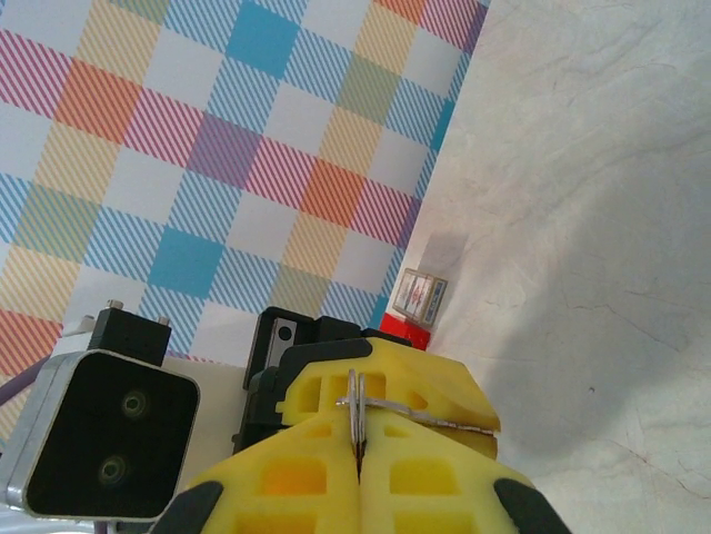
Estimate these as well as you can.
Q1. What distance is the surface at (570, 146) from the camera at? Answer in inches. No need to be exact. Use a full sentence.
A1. The estimated depth of the surface at (570, 146) from the camera is 15 in.

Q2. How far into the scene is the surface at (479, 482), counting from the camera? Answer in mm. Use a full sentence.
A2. The camera sees the surface at (479, 482) at a depth of 63 mm.

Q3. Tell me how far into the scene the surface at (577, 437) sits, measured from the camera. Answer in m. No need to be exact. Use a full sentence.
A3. The estimated depth of the surface at (577, 437) from the camera is 0.30 m.

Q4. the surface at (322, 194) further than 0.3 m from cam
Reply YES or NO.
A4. YES

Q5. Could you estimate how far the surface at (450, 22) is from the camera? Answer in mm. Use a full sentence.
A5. The range from the camera to the surface at (450, 22) is 715 mm.

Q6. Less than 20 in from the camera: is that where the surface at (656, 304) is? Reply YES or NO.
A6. YES

